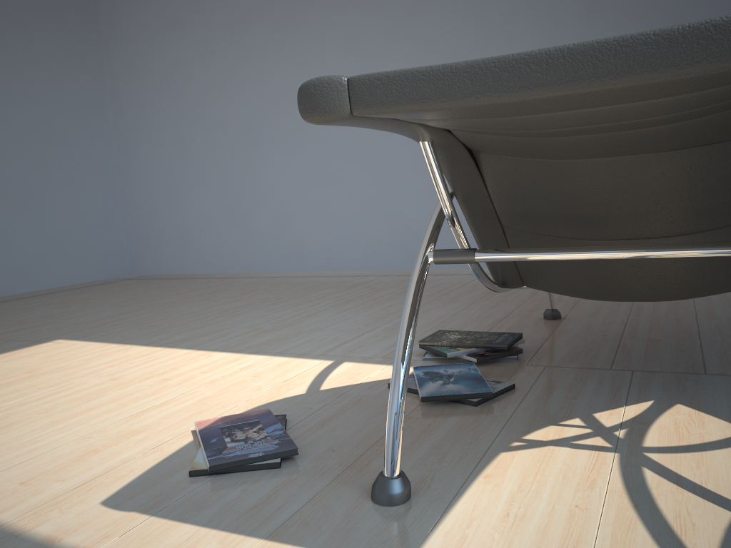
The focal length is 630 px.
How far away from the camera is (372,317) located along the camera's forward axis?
3.01 metres

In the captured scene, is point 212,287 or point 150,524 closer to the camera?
point 150,524

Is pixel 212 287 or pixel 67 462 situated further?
pixel 212 287

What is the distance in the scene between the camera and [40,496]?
128 cm

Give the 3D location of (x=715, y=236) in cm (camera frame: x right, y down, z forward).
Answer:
(73, -8, 132)

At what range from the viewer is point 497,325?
263 centimetres

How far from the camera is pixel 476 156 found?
1.30 meters

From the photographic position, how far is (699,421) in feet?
4.69

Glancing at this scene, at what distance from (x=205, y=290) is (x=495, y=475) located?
11.9 feet

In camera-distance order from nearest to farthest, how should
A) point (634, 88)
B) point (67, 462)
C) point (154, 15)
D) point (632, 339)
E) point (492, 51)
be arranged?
point (634, 88), point (67, 462), point (632, 339), point (492, 51), point (154, 15)

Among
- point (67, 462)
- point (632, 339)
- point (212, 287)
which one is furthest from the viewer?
point (212, 287)

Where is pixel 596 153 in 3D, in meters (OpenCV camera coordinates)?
(0.41, -0.21, 1.11)

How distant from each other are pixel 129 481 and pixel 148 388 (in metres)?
0.75

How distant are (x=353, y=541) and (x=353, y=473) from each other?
0.26 meters

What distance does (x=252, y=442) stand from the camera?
1419 mm

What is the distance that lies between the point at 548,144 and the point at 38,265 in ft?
16.2

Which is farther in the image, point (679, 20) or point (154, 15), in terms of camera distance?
point (154, 15)

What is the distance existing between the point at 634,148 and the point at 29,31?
5294mm

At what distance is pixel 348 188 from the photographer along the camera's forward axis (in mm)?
4760

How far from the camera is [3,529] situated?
115 centimetres

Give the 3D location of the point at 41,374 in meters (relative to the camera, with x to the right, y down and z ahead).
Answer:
(-1.19, 0.37, 2.33)

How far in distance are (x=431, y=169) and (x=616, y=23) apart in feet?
10.7

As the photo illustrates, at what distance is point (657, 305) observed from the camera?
112 inches
